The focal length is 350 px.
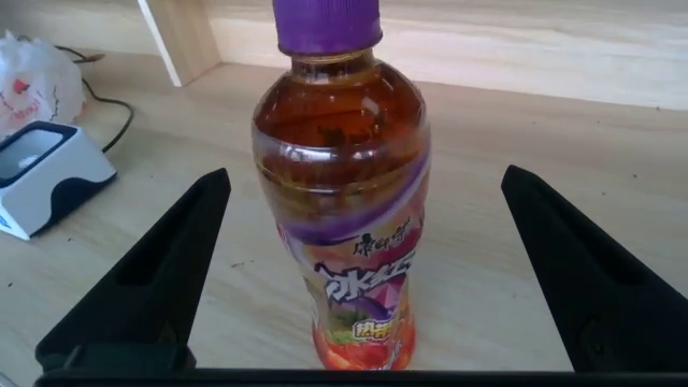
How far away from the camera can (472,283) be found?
0.917 feet

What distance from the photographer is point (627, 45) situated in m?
0.378

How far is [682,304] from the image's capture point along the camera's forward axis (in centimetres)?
7.0

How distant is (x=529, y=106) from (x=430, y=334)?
33.6cm

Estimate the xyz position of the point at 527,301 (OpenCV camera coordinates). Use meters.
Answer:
(0.141, 0.083, 0.264)

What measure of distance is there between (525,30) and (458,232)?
0.269 m

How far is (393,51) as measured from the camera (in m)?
0.503

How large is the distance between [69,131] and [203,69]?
31.1 cm

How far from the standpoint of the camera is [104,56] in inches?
30.97

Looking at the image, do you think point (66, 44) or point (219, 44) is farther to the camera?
point (66, 44)

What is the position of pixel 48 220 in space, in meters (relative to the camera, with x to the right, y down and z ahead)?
(-0.310, 0.031, 0.370)

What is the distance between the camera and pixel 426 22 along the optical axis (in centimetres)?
45.4

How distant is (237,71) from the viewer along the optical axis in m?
0.629

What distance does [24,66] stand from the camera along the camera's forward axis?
50.7cm

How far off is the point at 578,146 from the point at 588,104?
91mm

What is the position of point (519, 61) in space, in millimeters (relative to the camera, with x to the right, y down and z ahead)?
(225, -164, 440)

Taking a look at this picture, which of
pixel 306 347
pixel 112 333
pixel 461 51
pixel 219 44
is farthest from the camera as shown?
pixel 219 44

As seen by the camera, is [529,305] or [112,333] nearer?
[112,333]

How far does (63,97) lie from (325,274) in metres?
0.626

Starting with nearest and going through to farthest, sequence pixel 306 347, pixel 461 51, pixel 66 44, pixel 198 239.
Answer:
pixel 198 239 < pixel 306 347 < pixel 461 51 < pixel 66 44

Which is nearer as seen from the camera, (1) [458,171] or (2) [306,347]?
(2) [306,347]

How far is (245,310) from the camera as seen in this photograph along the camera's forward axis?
0.920 feet
